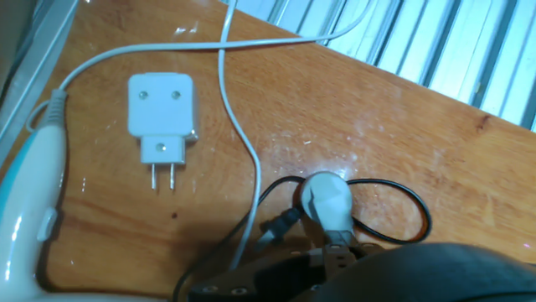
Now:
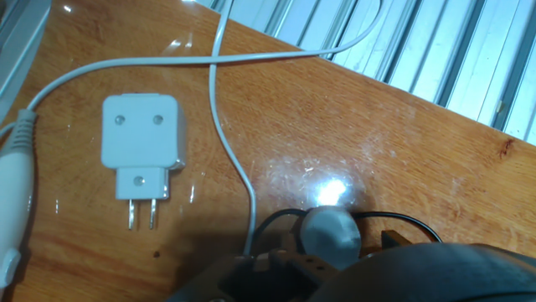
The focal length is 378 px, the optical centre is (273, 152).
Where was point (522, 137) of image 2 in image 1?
[497, 113]
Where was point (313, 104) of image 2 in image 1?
[311, 85]
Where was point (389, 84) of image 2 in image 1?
[378, 67]
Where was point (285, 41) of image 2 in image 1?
[285, 29]
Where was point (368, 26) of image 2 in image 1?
[360, 15]
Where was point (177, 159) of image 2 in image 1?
[193, 131]
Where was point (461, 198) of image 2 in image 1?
[442, 167]
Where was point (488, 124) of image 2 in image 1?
[467, 102]
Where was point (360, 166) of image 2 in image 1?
[352, 139]
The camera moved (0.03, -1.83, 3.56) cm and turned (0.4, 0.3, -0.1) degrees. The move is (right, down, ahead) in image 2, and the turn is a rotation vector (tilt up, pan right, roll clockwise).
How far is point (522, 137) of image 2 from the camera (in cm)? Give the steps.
Same point in image 1: (497, 113)
Lens distortion: small
Corrected for the turn = (497, 113) rotated by (-0.4, -0.3, 0.1) degrees = (494, 116)
Disparity in x = 494 − 522 = -28 px
Pixels from centre = 494 − 273 = 221 px
Depth = (focal length × move right − pixels from centre × move ahead) / disparity = (378 × 0.03 − 221 × 3.56) / (-28) = (11.34 − 786.76) / (-28) = -775.42 / (-28) = 27.7 cm
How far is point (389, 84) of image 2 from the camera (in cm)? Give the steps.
Same point in image 1: (378, 67)
Lens distortion: small
Corrected for the turn = (378, 67) rotated by (-0.4, -0.3, 0.1) degrees = (376, 70)
Disparity in y = 70 − 84 = -14 px
Pixels from centre = 70 − 152 = -82 px
Depth = (focal length × move down − pixels from centre × move ahead) / disparity = (378 × (-1.83) − (-82) × 3.56) / (-14) = (-691.74 − (-291.92)) / (-14) = -399.82 / (-14) = 28.6 cm
